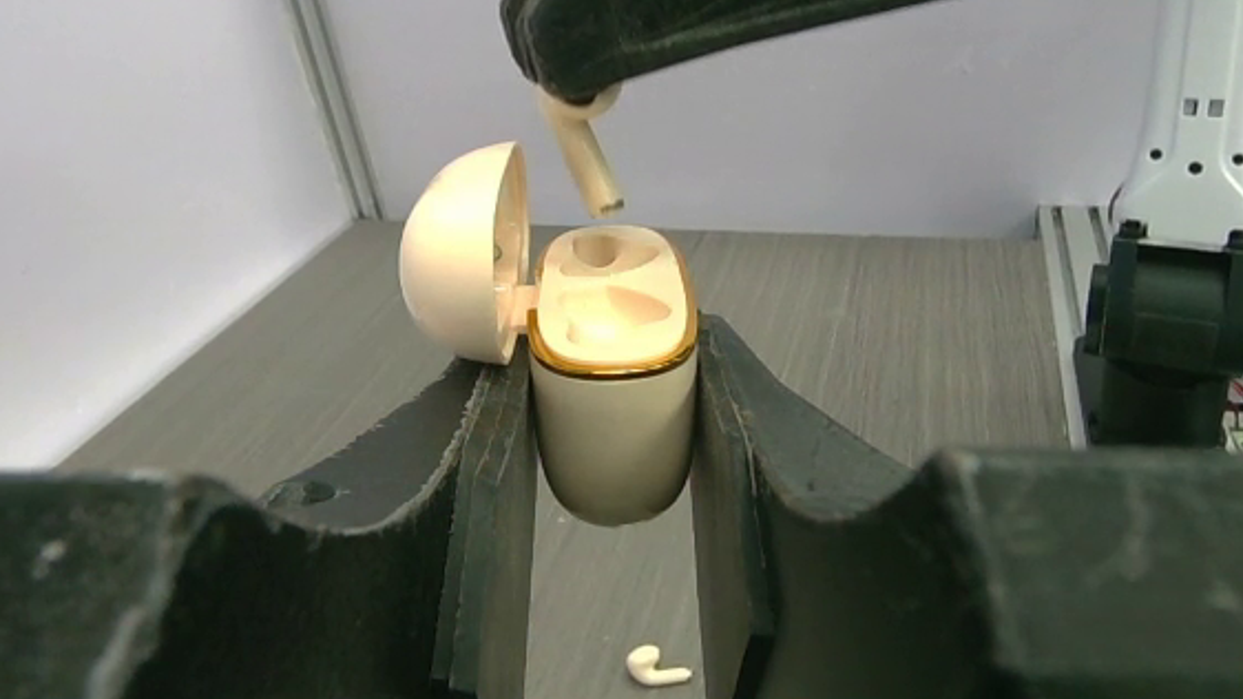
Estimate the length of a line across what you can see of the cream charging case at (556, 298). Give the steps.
Real size ≈ 5.1 cm
Endpoints: (449, 167), (689, 462)
Apparent size = √((689 − 449)² + (462 − 167)²) = 380 px
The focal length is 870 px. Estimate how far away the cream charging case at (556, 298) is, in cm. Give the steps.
Distance from the camera = focal length × real size ÷ apparent size = 870 × 5.1 ÷ 380 = 11.7 cm
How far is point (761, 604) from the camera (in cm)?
6.6
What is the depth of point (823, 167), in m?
0.812
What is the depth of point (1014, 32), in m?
0.709
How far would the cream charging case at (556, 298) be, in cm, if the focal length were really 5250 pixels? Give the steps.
Distance from the camera = focal length × real size ÷ apparent size = 5250 × 5.1 ÷ 380 = 70.5 cm
